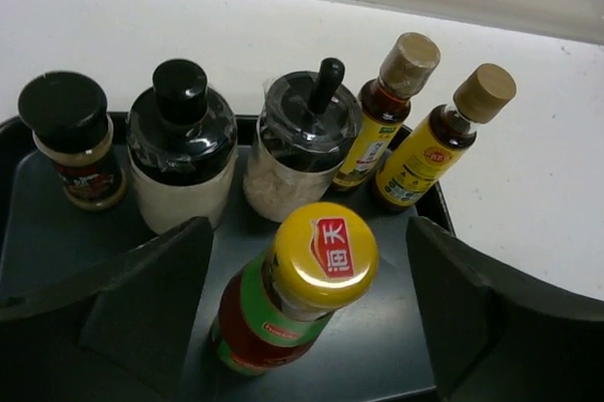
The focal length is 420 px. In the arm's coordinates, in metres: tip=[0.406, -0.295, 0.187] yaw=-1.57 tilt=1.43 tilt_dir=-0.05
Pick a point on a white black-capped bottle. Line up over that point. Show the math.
White black-capped bottle: pixel (182, 134)
Where the gripper would land: (307, 226)
Error right in the image ≈ -0.053 m
Error up in the image ≈ 0.069 m
Image right, in the arm's axes = (cos(yaw), sin(yaw)) = (cos(-1.57), sin(-1.57)) = (0.001, -1.000)
Image up, in the arm's axes = (-sin(yaw), cos(yaw)) = (1.000, 0.001)
Move = error right · image right + error up · image up = -0.053 · (0.001, -1.000) + 0.069 · (1.000, 0.001) = (0.069, 0.053) m
New position = tip + move = (0.406, -0.295) + (0.069, 0.053) = (0.475, -0.242) m
Length of the move = √(0.069² + 0.053²) = 0.087 m
Lined up to begin with (within 0.02 m)? 0.087 ≥ 0.02, so no
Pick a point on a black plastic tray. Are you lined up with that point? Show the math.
Black plastic tray: pixel (365, 377)
Where the gripper would land: (307, 226)
Error right in the image ≈ 0.091 m
Error up in the image ≈ -0.032 m
Image right, in the arm's axes = (cos(yaw), sin(yaw)) = (cos(-1.57), sin(-1.57)) = (0.001, -1.000)
Image up, in the arm's axes = (-sin(yaw), cos(yaw)) = (1.000, 0.001)
Move = error right · image right + error up · image up = 0.091 · (0.001, -1.000) + (-0.032) · (1.000, 0.001) = (-0.032, -0.091) m
New position = tip + move = (0.406, -0.295) + (-0.032, -0.091) = (0.374, -0.386) m
Length of the move = √((-0.032)² + (-0.091)²) = 0.096 m
Lined up (within 0.02 m)? 0.096 ≥ 0.02, so no
